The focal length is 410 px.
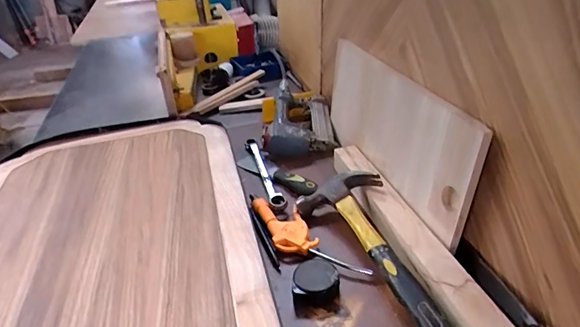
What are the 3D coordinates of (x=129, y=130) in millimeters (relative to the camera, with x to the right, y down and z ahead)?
(-333, -68, 854)

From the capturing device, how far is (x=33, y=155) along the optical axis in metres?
0.811

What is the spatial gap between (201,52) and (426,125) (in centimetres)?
83.7

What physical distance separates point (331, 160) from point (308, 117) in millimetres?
164

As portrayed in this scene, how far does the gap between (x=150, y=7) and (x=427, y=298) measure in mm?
1984

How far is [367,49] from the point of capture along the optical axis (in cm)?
68.7

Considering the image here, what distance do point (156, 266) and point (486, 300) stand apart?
395 mm

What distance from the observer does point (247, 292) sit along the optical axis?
0.485 m

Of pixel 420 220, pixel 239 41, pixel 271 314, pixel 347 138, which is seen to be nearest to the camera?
pixel 271 314

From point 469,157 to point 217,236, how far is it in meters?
0.337

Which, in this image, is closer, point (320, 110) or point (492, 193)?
point (492, 193)

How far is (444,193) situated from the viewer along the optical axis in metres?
0.526

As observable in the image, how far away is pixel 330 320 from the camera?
0.487 metres

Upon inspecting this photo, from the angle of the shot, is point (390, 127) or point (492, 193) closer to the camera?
point (492, 193)

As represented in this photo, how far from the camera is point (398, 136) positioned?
0.619 m

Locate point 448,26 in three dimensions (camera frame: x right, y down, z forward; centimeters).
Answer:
(16.8, -14.5, 43.9)

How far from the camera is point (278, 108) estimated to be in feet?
2.864

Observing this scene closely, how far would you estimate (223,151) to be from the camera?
0.762m

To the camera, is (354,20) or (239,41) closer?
(354,20)

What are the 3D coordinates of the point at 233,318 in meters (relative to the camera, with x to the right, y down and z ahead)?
(-0.061, 0.169, 0.452)

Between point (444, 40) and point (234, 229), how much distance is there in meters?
0.360

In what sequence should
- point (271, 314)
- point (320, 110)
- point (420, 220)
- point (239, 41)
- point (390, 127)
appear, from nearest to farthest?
point (271, 314)
point (420, 220)
point (390, 127)
point (320, 110)
point (239, 41)

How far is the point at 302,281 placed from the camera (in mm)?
509
